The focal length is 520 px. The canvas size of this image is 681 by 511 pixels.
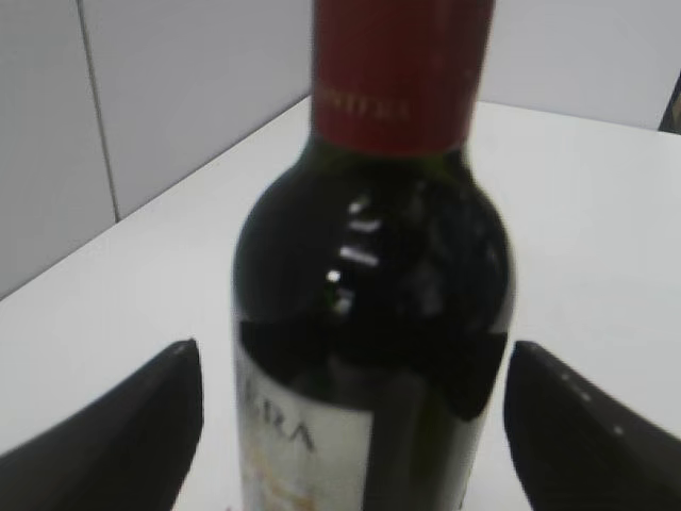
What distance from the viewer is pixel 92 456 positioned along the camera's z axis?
0.073 m

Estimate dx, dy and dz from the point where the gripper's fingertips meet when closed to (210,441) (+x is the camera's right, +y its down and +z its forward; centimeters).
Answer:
(-6.3, 5.9, 11.8)

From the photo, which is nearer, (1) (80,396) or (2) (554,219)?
(1) (80,396)

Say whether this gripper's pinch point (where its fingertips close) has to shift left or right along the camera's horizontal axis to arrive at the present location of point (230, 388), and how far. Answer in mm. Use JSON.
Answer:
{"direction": "left", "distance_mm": 59}

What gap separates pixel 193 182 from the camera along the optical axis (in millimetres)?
449

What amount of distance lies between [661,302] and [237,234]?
0.941 ft

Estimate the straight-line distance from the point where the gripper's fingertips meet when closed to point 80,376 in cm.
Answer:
20.0

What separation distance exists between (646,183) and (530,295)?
0.225 m

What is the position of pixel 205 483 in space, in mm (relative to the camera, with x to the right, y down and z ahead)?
(-58, 102, 220)

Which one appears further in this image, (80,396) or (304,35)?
(304,35)

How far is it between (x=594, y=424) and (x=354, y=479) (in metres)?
0.042

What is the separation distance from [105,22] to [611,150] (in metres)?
0.470

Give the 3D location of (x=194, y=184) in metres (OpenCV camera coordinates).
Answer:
(-0.127, -0.047, 0.446)

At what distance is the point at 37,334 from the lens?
0.284 meters

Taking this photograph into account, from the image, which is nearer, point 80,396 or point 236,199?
point 80,396

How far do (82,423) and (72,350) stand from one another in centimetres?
22.2

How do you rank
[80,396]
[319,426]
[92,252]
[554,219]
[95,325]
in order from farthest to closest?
[554,219], [92,252], [95,325], [80,396], [319,426]

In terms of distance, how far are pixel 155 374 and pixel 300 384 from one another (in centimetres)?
3.0

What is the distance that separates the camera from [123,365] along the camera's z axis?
27.4cm

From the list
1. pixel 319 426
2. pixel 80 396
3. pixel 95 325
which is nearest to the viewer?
pixel 319 426

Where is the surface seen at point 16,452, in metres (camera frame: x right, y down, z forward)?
(-0.046, 0.030, 0.074)

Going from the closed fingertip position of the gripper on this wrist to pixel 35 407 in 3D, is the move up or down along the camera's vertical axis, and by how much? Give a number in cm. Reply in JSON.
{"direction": "down", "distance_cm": 4.5}

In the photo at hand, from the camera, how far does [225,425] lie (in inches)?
9.69

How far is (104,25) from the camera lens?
0.345 m

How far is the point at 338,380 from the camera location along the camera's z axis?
0.086 metres

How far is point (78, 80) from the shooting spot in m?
0.334

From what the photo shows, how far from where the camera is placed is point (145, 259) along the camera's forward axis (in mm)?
354
